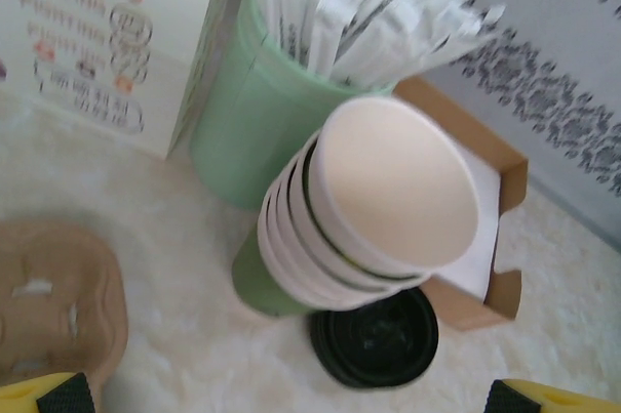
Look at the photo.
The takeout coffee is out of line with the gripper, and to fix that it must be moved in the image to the left.
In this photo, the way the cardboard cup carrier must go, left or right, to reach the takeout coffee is right.
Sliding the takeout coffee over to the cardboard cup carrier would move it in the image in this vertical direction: down.
